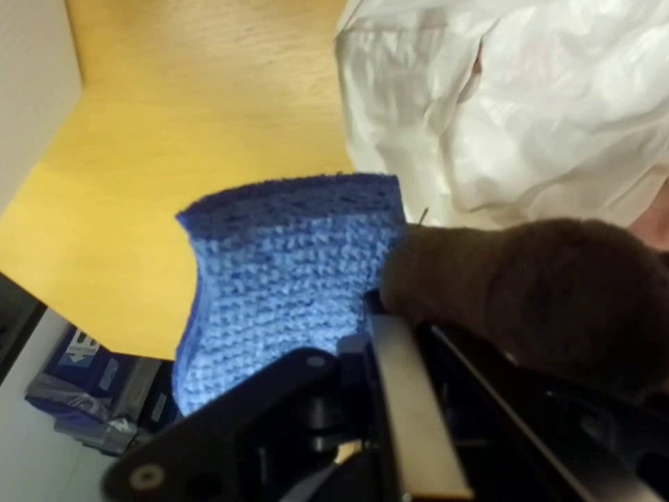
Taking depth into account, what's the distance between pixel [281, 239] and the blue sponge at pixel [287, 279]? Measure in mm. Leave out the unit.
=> 13
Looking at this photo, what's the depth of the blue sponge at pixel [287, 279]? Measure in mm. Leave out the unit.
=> 155
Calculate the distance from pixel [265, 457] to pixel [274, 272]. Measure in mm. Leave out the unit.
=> 66
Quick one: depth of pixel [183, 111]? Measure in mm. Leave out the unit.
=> 335
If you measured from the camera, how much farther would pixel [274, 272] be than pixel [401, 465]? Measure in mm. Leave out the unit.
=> 74
